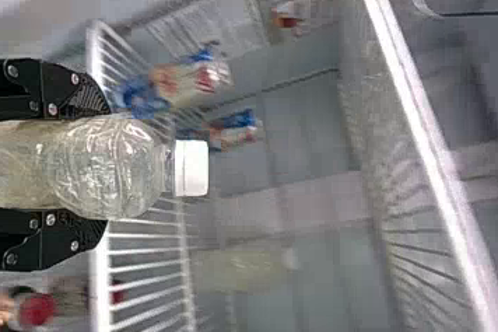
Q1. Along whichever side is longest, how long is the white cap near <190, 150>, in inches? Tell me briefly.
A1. Best guess, 1.1 inches.

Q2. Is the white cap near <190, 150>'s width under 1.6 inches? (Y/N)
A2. Y

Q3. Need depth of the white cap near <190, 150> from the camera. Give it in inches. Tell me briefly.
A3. Roughly 6.3 inches from the viewpoint.

